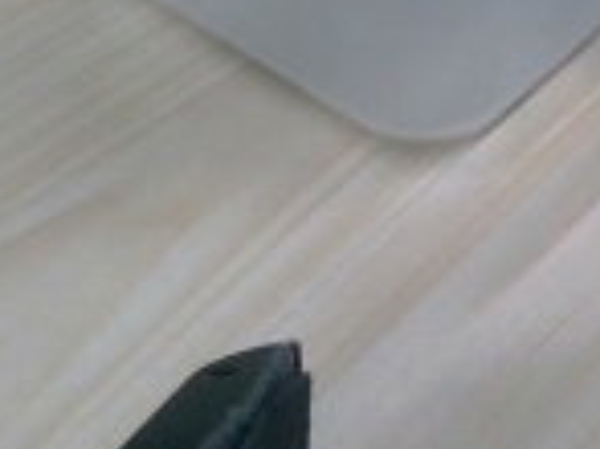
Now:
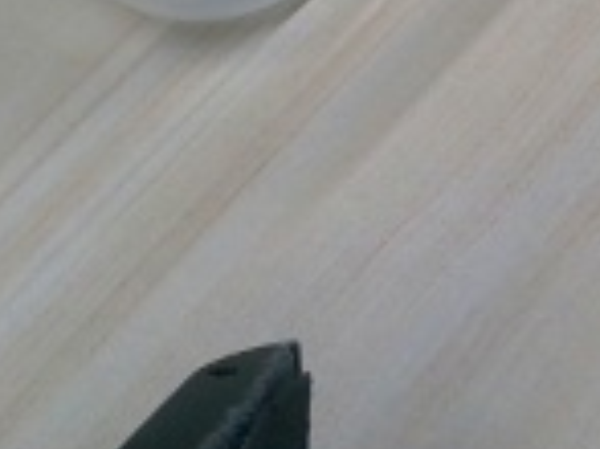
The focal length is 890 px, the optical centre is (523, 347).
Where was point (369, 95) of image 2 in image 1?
[545, 208]
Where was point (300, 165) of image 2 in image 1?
[487, 261]
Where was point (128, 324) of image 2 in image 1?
[345, 378]
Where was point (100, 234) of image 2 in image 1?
[324, 304]
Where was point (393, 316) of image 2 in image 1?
[561, 391]
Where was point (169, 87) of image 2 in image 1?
[383, 189]
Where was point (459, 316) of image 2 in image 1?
out of view
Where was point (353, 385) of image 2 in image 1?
[526, 445]
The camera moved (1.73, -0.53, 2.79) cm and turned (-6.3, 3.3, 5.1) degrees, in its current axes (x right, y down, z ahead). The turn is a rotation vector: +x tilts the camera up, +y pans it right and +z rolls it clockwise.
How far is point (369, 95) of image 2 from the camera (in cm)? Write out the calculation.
Same point in image 1: (545, 208)
Lens distortion: small
With the camera's turn undone = (545, 208) rotated by (6.3, -3.3, -5.1) degrees = (476, 106)
Shift in x = 476 - 369 = 107 px
Pixels from centre = 476 - 523 = -47 px
Depth = (focal length * move right - pixels from centre * move ahead) / shift = (890 * 1.73 - (-47) * 2.79) / 107 = (1539.7 - (-131.13)) / 107 = 1670.83 / 107 = 15.6 cm
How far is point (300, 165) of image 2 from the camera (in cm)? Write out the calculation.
Same point in image 1: (487, 261)
Lens distortion: small
With the camera's turn undone = (487, 261) rotated by (6.3, -3.3, -5.1) degrees = (422, 166)
Shift in x = 422 - 300 = 122 px
Pixels from centre = 422 - 523 = -101 px
Depth = (focal length * move right - pixels from centre * move ahead) / shift = (890 * 1.73 - (-101) * 2.79) / 122 = (1539.7 - (-281.79)) / 122 = 1821.49 / 122 = 14.9 cm
